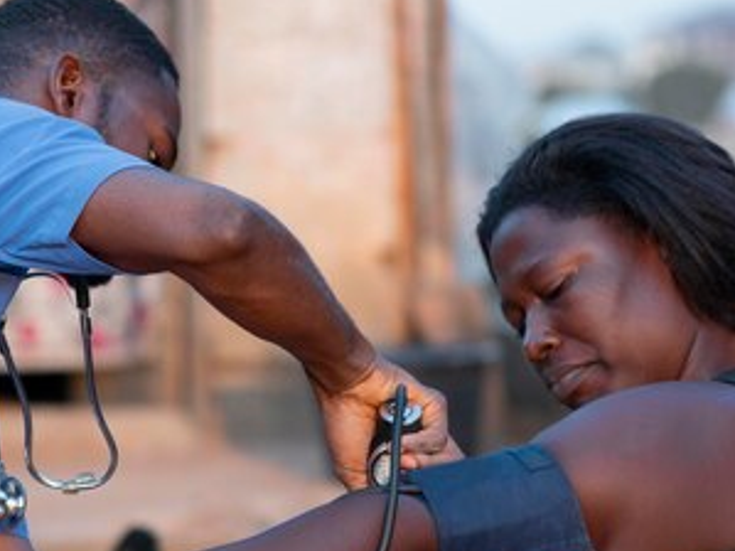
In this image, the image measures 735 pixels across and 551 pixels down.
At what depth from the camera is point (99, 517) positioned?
7.48 m

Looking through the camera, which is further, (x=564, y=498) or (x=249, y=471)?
(x=249, y=471)

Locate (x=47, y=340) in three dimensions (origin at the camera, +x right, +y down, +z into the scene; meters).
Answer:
(-1.32, 0.27, 9.14)

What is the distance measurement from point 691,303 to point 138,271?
23.6 inches

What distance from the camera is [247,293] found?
2.25 metres

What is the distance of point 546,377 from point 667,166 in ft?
0.90

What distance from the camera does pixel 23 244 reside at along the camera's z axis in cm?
221

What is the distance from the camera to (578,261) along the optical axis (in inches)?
95.6

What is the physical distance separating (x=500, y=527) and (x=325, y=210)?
717cm

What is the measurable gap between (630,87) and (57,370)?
34.7m

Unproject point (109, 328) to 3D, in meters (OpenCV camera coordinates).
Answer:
(-1.07, 0.22, 9.20)

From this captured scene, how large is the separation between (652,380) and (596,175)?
23cm

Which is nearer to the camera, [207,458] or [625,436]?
[625,436]

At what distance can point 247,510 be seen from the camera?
287 inches

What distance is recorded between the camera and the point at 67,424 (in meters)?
8.81

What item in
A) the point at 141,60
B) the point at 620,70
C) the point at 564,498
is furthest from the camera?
the point at 620,70

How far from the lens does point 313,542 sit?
7.15 ft

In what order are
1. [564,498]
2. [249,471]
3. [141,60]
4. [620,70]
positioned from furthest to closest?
[620,70] → [249,471] → [141,60] → [564,498]

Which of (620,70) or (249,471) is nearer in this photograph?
(249,471)

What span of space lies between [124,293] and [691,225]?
6.90m

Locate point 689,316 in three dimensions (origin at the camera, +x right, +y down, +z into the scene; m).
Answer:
(0.35, 0.04, 2.44)

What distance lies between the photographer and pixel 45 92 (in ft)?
8.31

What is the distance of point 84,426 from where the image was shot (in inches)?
349
